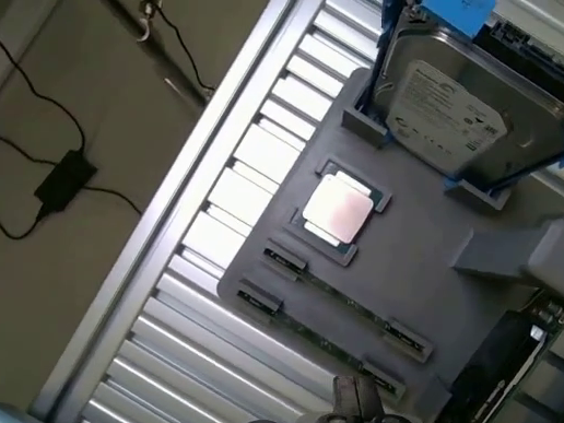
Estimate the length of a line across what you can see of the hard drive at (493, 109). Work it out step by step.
True span ≈ 9.9 cm
Edge pixels: (390, 42), (562, 154)
Span in the image = sqrt((562 - 390)^2 + (154 - 42)^2) = 205 px
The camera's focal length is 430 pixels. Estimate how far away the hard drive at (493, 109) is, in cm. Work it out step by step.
Distance from the camera = focal length * true span / span in the image = 430 * 9.9 / 205 = 20.8 cm
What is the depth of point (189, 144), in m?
0.33
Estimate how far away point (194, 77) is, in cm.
115.5
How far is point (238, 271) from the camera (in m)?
0.33
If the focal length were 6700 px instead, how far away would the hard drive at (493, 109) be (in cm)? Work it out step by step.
Distance from the camera = focal length * true span / span in the image = 6700 * 9.9 / 205 = 323.6 cm
